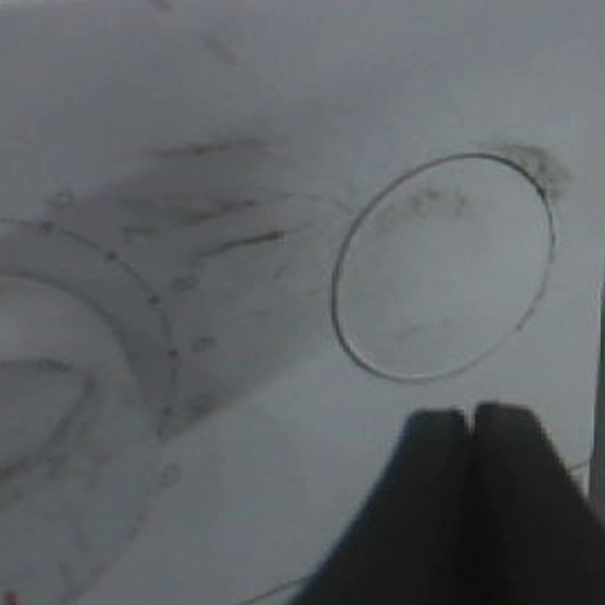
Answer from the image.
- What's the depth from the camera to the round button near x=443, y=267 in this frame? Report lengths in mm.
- Around 153 millimeters.
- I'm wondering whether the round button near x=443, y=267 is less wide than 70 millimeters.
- Yep.
